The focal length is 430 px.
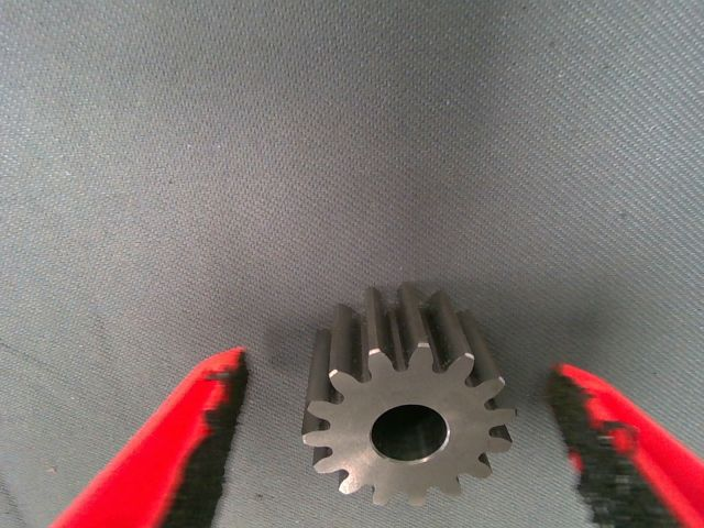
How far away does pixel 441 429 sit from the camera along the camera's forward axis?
8.4 cm

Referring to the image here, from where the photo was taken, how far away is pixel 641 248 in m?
0.097

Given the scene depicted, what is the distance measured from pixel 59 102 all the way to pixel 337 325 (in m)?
0.069

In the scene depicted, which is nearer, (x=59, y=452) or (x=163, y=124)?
(x=163, y=124)

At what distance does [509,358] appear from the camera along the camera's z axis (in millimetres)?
108

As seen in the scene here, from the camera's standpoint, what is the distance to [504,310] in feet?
0.335

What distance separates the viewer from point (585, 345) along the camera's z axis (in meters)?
0.107

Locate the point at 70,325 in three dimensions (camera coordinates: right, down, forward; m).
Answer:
(-0.069, 0.013, 0.101)

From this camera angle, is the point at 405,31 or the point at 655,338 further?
the point at 655,338

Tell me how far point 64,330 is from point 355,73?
0.089 meters

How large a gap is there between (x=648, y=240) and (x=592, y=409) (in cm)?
4.4

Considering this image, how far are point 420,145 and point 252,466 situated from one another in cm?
9.9

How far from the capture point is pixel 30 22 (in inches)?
2.97

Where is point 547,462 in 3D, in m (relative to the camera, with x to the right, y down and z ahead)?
(0.055, 0.057, 0.125)

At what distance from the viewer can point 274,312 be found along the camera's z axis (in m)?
0.101

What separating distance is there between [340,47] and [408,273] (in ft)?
0.157

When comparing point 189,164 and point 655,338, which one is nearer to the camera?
point 189,164

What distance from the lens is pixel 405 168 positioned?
0.288 ft

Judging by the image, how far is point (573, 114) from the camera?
0.278 feet

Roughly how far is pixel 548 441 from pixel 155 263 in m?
0.114

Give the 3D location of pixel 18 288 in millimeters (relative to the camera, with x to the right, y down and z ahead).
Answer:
(-78, 4, 97)
